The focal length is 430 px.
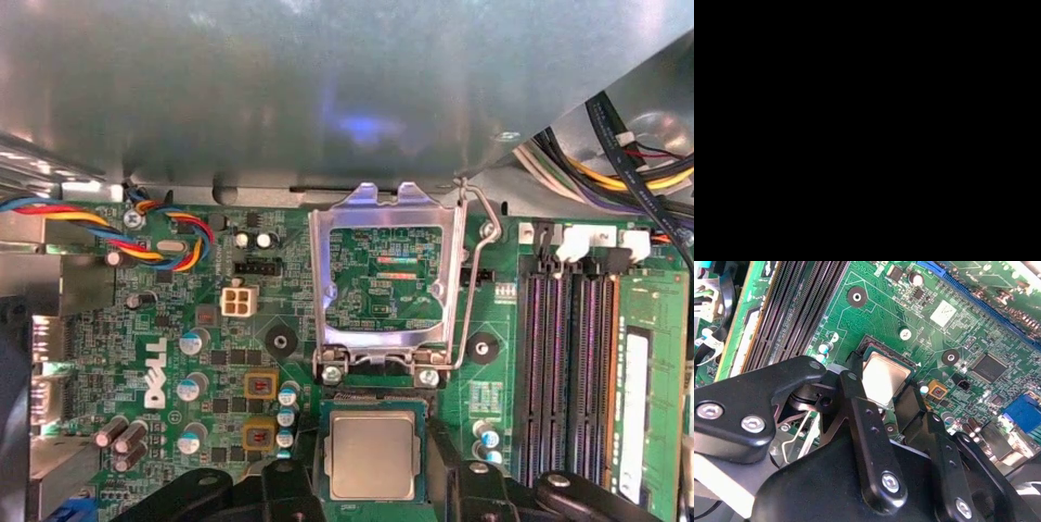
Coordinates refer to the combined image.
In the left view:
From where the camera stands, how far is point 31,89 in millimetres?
74

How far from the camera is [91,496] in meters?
0.157

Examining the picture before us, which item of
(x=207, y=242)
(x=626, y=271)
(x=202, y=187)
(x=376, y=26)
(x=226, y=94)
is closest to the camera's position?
(x=376, y=26)

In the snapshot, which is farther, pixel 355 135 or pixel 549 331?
pixel 549 331

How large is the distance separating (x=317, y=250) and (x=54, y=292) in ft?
0.264

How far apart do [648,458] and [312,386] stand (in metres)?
0.112

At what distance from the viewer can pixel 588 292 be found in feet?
0.505

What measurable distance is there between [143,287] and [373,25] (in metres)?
0.140

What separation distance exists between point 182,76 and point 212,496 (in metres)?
0.084

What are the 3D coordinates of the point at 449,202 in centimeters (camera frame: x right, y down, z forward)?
(4.0, -2.5, 16.9)

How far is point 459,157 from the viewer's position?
0.112 metres

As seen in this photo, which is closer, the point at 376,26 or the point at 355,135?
the point at 376,26

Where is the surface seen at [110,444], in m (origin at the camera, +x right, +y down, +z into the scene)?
(-0.085, 0.064, 0.153)

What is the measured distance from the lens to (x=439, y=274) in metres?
0.144

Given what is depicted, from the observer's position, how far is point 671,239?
0.144m

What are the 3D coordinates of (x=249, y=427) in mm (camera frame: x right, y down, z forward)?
(-35, 57, 152)

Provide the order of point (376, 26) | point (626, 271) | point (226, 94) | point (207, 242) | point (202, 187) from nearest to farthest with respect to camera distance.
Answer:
point (376, 26), point (226, 94), point (207, 242), point (626, 271), point (202, 187)

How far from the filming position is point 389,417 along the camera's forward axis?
0.485ft

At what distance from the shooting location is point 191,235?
0.521 feet

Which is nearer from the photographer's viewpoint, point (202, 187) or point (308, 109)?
point (308, 109)

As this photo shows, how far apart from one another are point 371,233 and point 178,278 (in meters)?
0.074

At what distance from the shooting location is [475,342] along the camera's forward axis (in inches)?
6.32

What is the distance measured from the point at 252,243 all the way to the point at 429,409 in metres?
0.087
